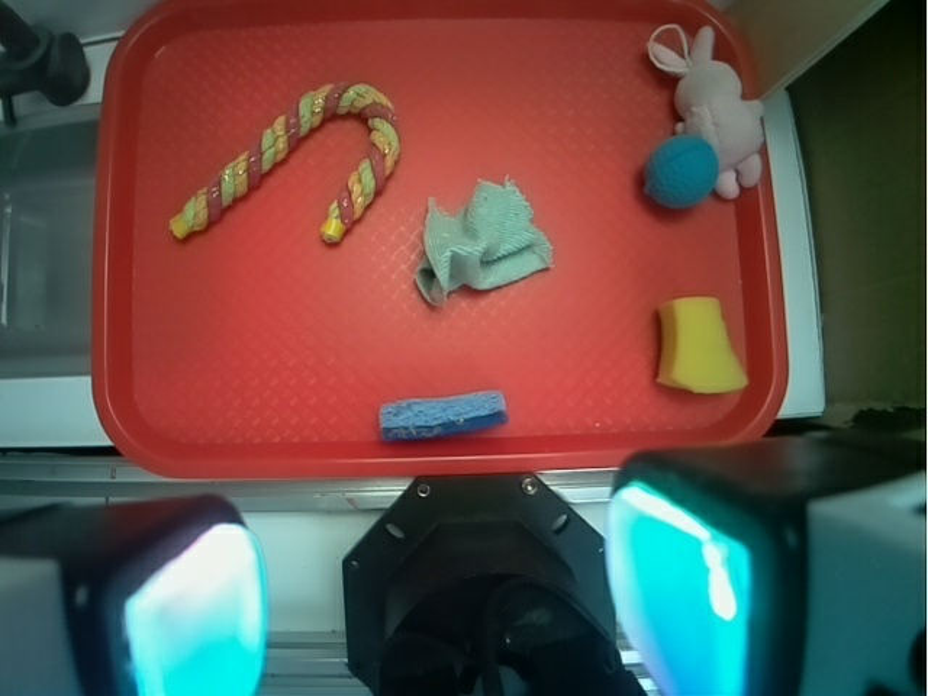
<question>Depth estimate for the pink bunny, please.</question>
<answer>26.7cm</answer>
<question>check: width of the blue ball < 2cm?</question>
<answer>no</answer>
<question>In the actual world, the tray at <253, 344> is how far from the blue ball at <682, 173>?</question>
<answer>26.7cm</answer>
